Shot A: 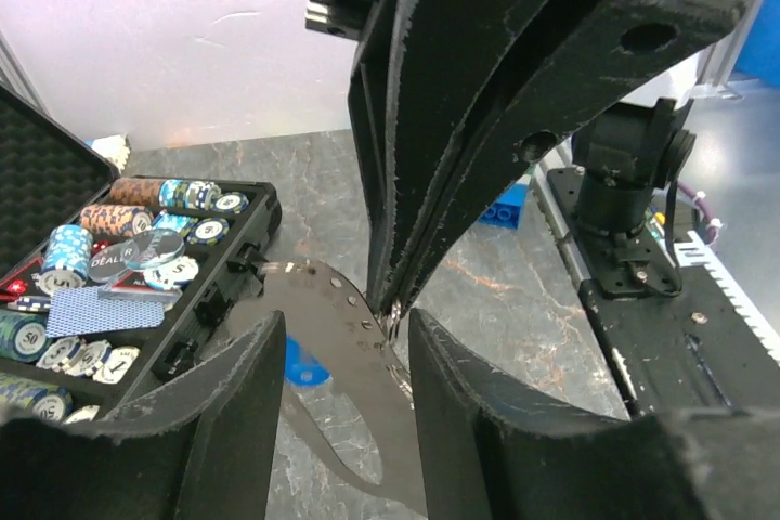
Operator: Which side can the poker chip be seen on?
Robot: Left.
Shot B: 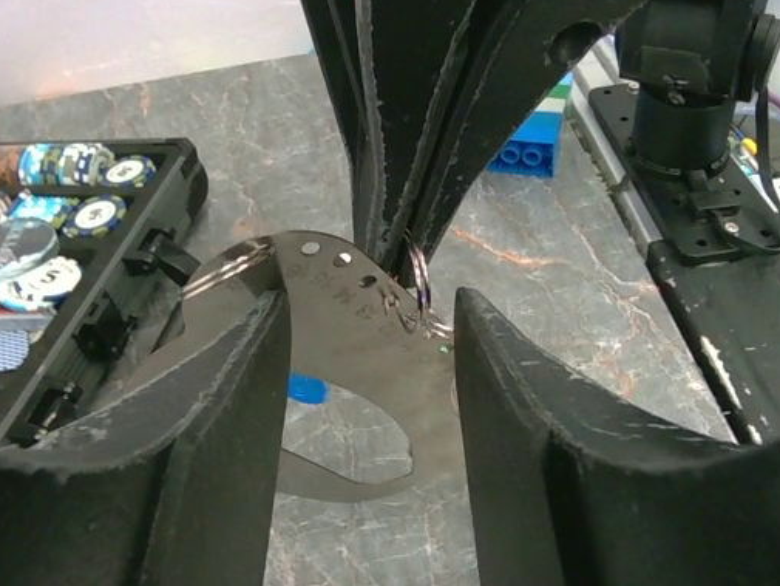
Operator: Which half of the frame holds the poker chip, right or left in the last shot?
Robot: Left.
